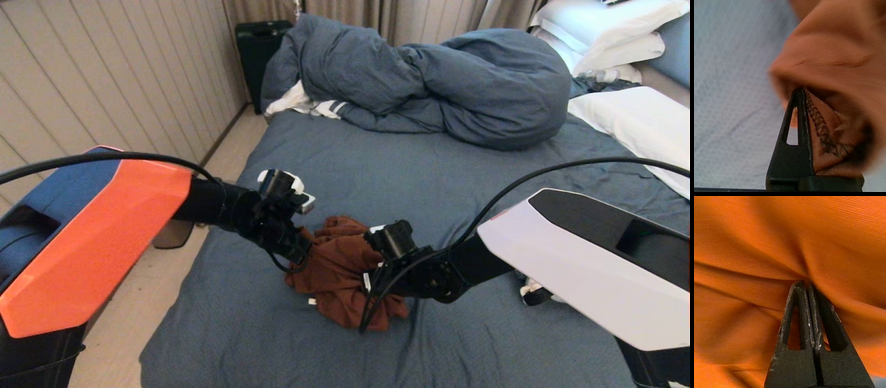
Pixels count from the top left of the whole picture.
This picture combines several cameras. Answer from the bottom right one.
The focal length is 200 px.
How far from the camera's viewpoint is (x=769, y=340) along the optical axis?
0.12m

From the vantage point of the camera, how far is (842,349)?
0.09 meters

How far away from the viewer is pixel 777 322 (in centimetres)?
12.2

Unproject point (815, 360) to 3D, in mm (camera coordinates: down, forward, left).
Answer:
(28, 83, -11)

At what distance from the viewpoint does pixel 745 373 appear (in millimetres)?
135

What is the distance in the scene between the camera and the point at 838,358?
8.2 cm

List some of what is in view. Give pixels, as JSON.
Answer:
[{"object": "garment", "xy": [745, 238]}]

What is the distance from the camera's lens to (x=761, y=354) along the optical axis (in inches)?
5.02

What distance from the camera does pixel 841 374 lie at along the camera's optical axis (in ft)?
0.25

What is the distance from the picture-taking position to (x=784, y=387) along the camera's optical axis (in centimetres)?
7.1

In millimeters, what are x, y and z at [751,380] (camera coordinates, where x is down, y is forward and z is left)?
(60, 135, 26)
